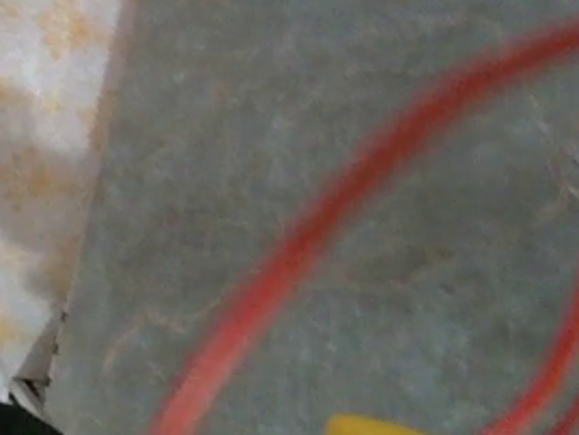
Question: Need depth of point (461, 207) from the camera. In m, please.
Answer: 0.347 meters, roughly.

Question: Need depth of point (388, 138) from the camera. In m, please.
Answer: 0.389 meters, roughly.

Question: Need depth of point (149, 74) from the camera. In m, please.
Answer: 0.624 meters, roughly.

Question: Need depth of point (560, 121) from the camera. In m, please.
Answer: 0.315 meters, roughly.

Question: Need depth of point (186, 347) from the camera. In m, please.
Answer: 0.507 meters, roughly.

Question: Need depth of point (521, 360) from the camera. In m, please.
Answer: 0.314 meters, roughly.

